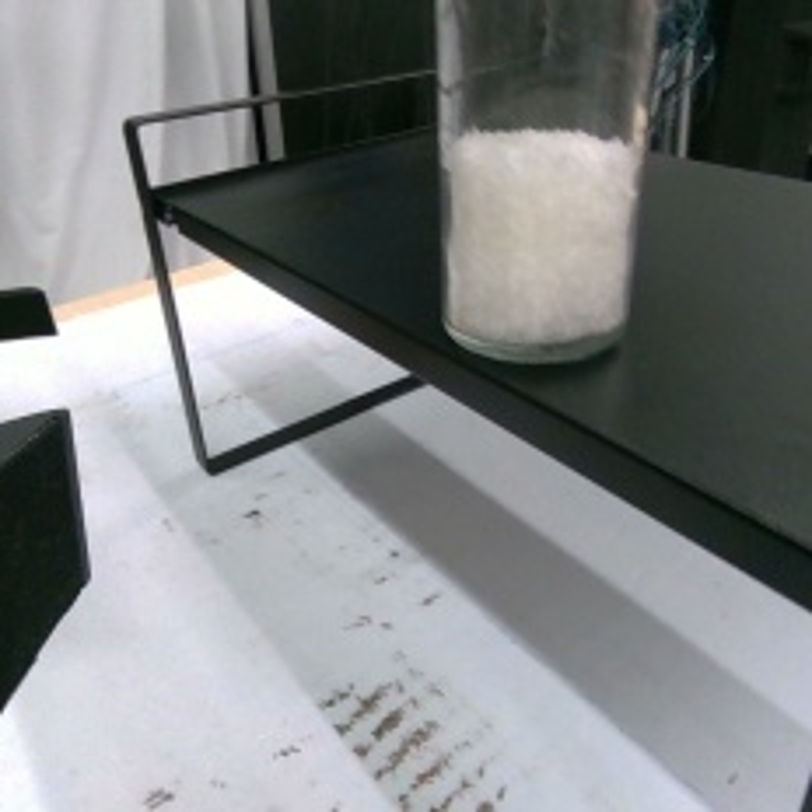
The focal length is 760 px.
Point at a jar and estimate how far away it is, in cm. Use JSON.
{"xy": [544, 33], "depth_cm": 14.7}
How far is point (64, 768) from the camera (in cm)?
26.3
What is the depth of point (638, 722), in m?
0.265
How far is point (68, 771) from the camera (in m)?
0.261
